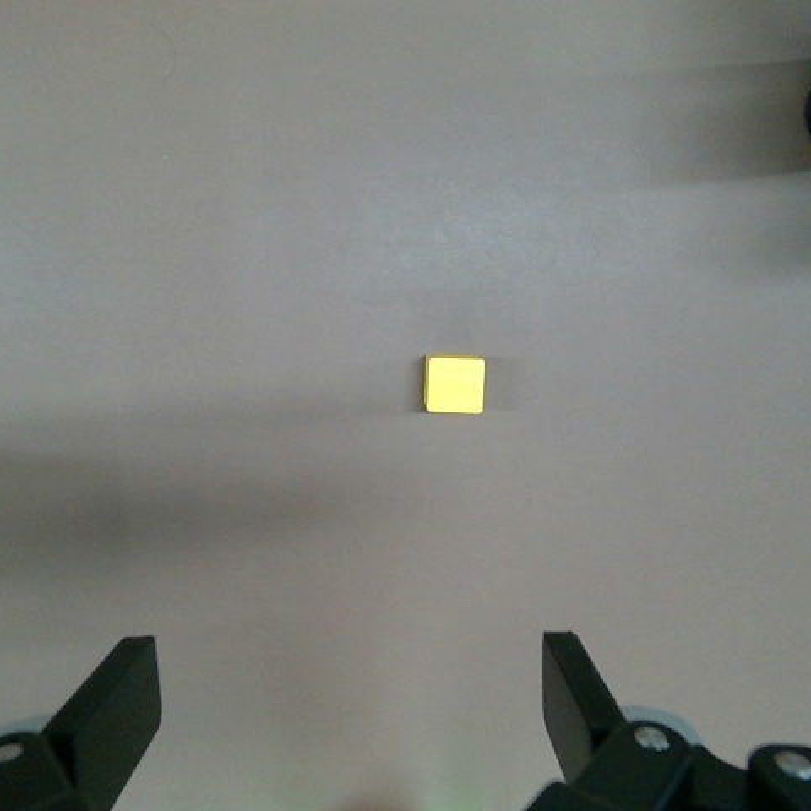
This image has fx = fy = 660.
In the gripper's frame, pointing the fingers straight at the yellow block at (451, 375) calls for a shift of 2.6 inches to the right and 1.5 inches up.
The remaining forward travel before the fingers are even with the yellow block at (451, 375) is 17.0 inches.
